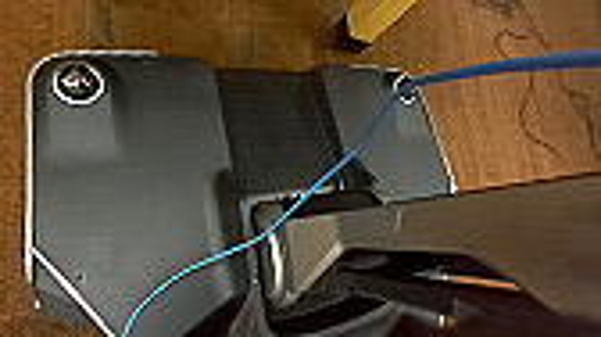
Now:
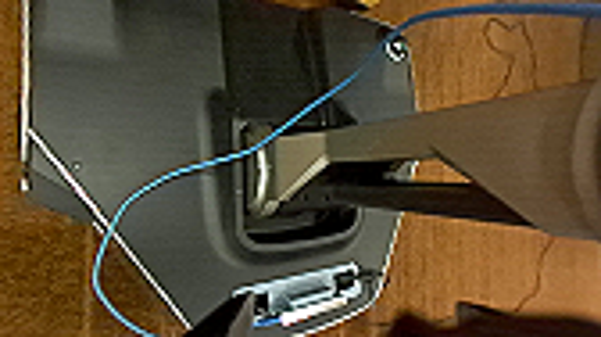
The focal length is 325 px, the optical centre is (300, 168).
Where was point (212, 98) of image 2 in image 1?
[219, 180]
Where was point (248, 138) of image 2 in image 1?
[258, 220]
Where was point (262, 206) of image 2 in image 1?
[283, 295]
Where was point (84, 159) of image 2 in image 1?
[89, 271]
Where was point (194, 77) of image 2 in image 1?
[198, 162]
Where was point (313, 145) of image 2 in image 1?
[325, 228]
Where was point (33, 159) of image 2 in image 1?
[39, 278]
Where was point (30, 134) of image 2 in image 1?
[34, 252]
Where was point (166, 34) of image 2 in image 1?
[166, 124]
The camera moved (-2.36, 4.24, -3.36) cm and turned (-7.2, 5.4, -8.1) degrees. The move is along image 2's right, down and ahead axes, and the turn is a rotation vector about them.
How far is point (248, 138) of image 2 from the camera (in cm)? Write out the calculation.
Match in image 1: (258, 220)
Lens distortion: small
With the camera's turn undone = (258, 220) rotated by (7.2, -5.4, 8.1) degrees = (223, 171)
Shift in y = 171 - 138 = 33 px
Pixels from centre = 171 - 168 = 3 px
Depth = (focal length * move down - pixels from centre * move ahead) / shift = (325 * 4.24 - 3 * (-3.36)) / 33 = (1378 - (-10.08)) / 33 = 1388.08 / 33 = 42.1 cm
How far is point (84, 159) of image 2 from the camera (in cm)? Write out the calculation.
Match in image 1: (89, 271)
Lens distortion: small
With the camera's turn undone = (89, 271) rotated by (7.2, -5.4, 8.1) degrees = (39, 199)
Shift in x = 39 - 84 = -45 px
Pixels from centre = 39 - 300 = -261 px
Depth = (focal length * move right - pixels from centre * move ahead) / shift = (325 * (-2.36) - (-261) * (-3.36)) / (-45) = (-767 - 876.96) / (-45) = -1643.96 / (-45) = 36.5 cm
